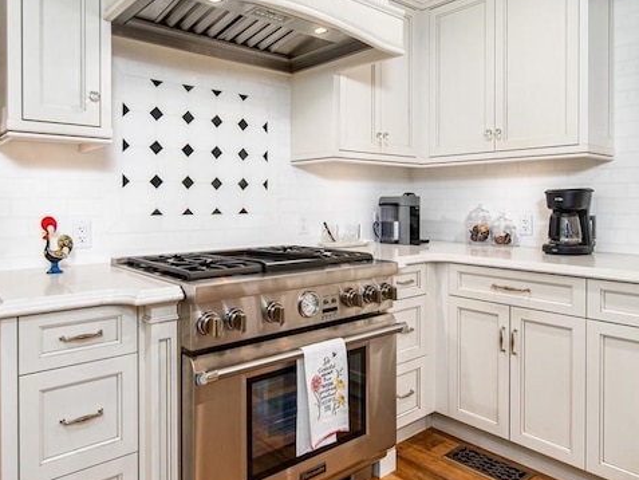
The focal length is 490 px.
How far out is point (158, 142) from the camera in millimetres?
2303

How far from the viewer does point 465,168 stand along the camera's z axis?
130 inches

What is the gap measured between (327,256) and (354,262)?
12cm

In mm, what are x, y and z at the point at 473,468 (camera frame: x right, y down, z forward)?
(740, 1102, 2382)

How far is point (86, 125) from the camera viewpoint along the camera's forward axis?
177 cm

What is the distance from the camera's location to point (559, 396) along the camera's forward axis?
222cm

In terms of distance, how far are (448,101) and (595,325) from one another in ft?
5.18

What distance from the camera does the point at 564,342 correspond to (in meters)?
2.19

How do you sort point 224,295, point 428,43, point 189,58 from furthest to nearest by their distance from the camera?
point 428,43 > point 189,58 > point 224,295

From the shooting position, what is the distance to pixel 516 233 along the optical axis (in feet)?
10.0

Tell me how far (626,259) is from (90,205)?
8.08 feet

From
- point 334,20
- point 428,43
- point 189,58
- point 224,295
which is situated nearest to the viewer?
point 224,295

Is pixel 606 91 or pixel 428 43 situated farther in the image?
pixel 428 43

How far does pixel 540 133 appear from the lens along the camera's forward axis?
2629mm

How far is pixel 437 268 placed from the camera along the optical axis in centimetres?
266

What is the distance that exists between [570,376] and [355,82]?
5.91 feet

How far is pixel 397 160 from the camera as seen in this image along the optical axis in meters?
3.00

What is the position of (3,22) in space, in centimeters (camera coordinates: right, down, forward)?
(-110, -76, 166)

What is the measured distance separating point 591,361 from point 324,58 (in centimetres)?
187

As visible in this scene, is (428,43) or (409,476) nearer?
(409,476)

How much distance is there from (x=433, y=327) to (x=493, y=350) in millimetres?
329

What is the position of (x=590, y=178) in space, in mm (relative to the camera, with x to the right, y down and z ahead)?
(1464, -330, 2736)
